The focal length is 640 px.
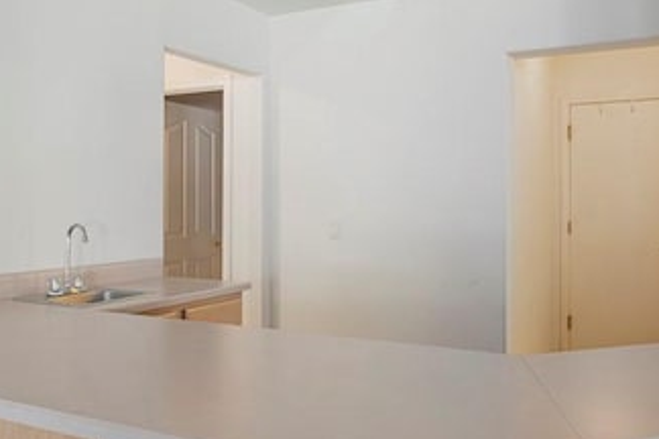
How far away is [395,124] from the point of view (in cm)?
364

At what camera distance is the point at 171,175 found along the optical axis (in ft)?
14.9

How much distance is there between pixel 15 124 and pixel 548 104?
3.44 m

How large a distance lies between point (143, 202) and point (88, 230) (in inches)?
13.5

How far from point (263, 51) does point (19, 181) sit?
187 centimetres

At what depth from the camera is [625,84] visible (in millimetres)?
4476

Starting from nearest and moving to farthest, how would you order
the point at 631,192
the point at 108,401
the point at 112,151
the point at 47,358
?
1. the point at 108,401
2. the point at 47,358
3. the point at 112,151
4. the point at 631,192

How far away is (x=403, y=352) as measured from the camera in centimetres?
145

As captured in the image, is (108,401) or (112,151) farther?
(112,151)

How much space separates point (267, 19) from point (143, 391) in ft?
10.6

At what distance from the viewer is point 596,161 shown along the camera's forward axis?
15.0 feet

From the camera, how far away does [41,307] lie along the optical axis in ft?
7.28

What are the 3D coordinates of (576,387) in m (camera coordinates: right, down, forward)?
(0.45, 0.30, 1.14)

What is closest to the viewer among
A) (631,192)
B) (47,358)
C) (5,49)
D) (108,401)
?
(108,401)

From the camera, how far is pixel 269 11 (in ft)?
12.8

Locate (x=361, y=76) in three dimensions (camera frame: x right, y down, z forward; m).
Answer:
(0.19, -0.85, 3.74)

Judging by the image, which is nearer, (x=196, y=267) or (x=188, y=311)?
(x=188, y=311)

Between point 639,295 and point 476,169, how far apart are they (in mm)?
1945

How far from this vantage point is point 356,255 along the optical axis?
3756mm

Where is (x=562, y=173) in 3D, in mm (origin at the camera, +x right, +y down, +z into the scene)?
(1764, -348, 4719)

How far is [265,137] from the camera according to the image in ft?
13.3

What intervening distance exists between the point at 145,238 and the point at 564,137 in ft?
10.4

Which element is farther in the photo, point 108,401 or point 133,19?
point 133,19
